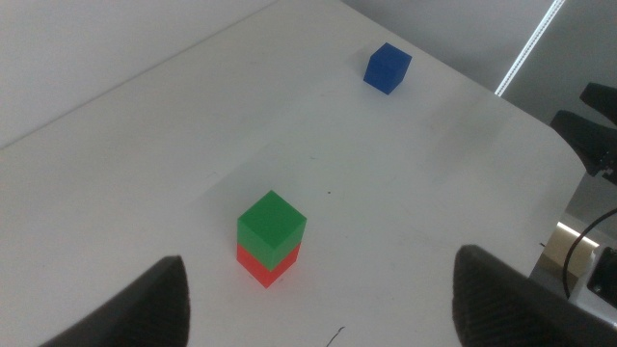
Ranking the green cube at <271, 225> and the blue cube at <388, 63> by distance from the camera, which comes out farther?
Answer: The blue cube.
How far apart are the green cube at <271, 225> and the blue cube at <388, 63> in real space, point to point?
Answer: Approximately 41.0 centimeters.
Give me the width of the blue cube at <388, 63>, please.
Answer: Approximately 6.3 centimeters.
